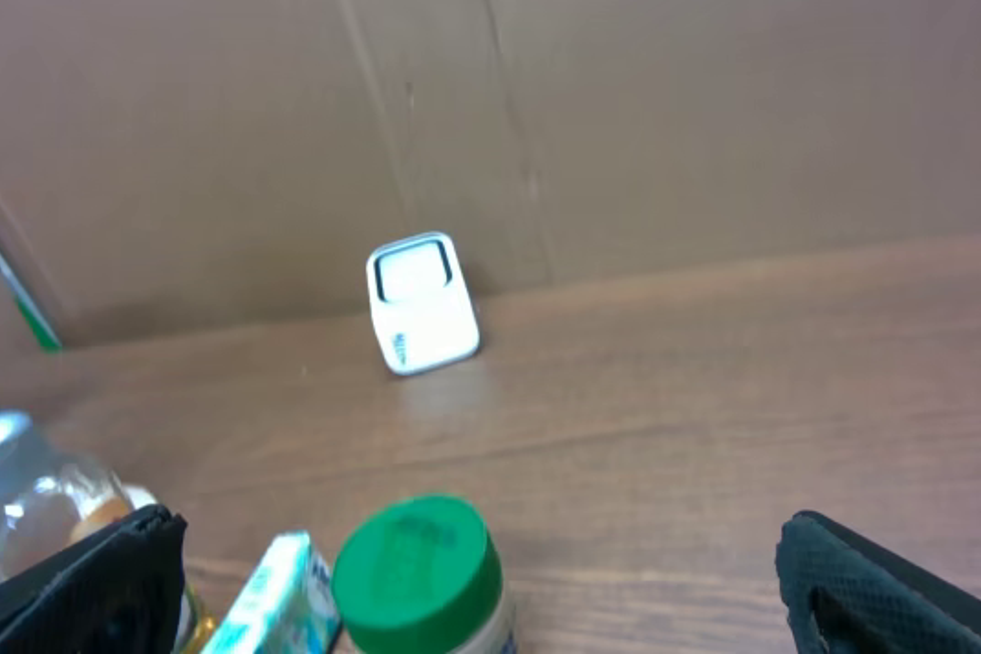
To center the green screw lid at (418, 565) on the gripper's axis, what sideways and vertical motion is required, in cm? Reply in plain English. You'd go 3.1 cm left and 11.2 cm down.
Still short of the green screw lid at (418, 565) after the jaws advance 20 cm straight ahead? no
